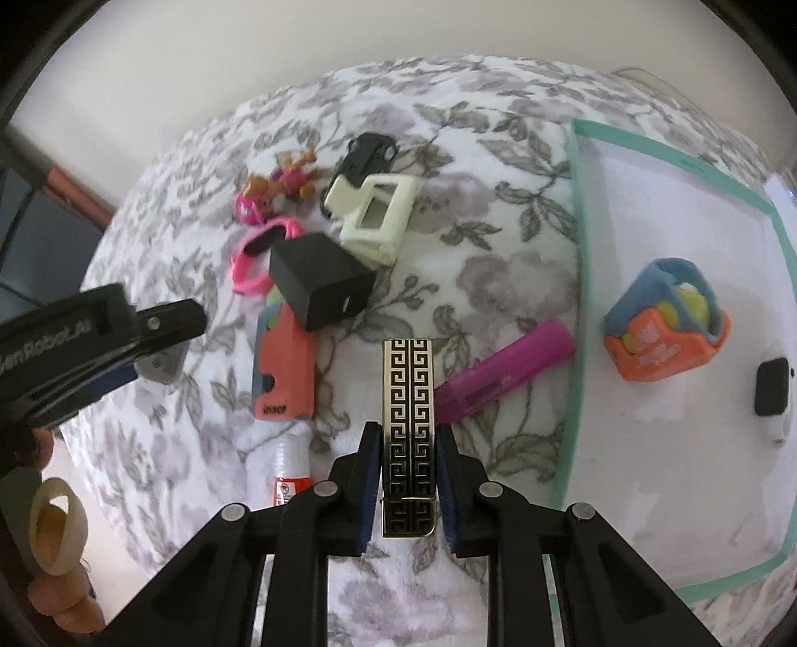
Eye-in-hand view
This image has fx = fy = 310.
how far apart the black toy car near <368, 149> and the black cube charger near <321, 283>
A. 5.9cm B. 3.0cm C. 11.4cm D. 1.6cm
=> C
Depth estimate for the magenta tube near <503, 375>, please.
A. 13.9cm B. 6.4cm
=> A
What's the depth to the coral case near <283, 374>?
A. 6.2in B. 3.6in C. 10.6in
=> A
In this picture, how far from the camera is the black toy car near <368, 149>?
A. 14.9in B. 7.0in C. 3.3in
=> B
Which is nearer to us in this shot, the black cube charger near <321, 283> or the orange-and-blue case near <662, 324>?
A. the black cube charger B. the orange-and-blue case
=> B
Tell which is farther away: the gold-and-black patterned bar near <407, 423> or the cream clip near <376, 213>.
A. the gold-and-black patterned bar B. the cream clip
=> B
